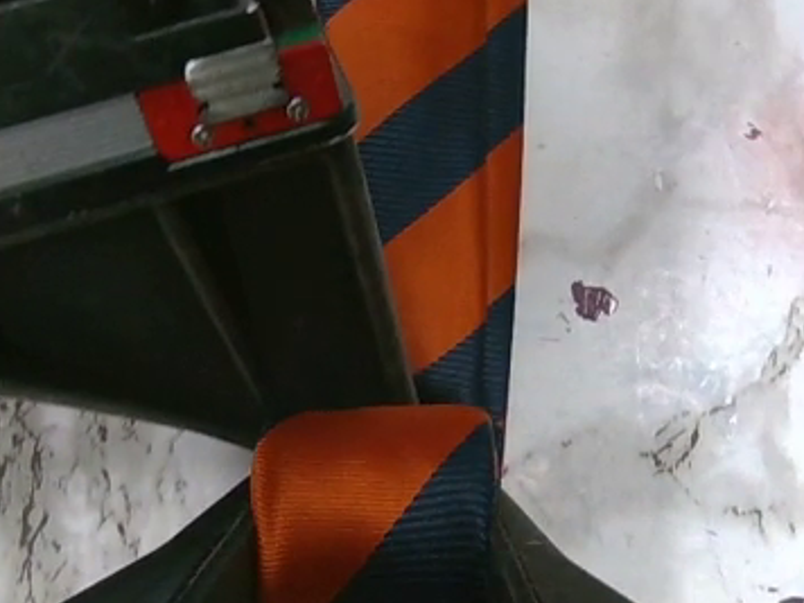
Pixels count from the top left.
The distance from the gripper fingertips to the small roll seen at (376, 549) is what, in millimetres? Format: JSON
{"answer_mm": 22}

